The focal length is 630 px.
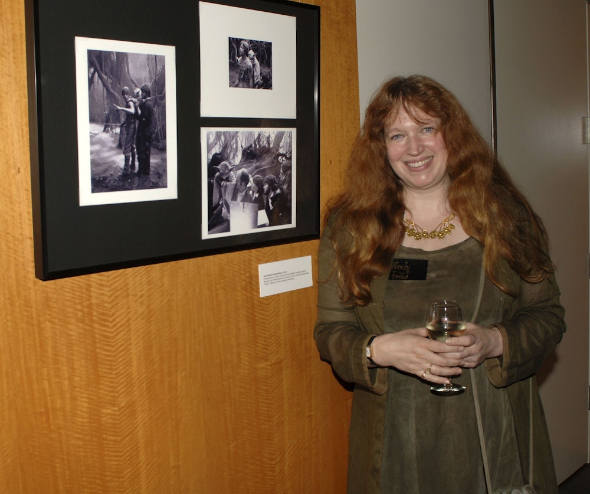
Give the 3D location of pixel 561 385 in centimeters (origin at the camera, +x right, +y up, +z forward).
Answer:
(154, -80, 365)

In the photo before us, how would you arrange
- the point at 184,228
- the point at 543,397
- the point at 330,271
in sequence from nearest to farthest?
1. the point at 184,228
2. the point at 330,271
3. the point at 543,397

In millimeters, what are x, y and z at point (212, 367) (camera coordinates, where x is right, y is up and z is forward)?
(-250, -365, 1905)

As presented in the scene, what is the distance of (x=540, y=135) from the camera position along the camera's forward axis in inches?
132

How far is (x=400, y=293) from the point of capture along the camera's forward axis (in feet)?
6.64

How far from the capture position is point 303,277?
7.12 ft

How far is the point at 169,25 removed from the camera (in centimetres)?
162

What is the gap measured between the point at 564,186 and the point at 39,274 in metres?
2.98

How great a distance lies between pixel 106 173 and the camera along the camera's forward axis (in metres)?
1.53

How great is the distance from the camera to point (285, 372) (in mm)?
2141

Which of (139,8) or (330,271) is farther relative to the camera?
(330,271)

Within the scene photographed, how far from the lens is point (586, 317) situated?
3.81 metres

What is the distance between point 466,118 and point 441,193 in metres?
0.26

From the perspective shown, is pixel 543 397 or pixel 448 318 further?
pixel 543 397

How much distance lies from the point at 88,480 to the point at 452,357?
1.04 meters

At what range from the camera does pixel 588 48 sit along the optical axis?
3701 mm

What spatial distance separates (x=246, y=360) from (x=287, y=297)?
0.84 feet

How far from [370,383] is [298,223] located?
1.85 ft

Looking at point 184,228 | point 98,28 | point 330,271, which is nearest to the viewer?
point 98,28

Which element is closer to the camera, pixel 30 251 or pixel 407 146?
pixel 30 251

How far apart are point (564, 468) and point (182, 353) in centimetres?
291

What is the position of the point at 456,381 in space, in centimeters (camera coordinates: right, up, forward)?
(51, -43, 201)

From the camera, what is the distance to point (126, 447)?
1698 millimetres
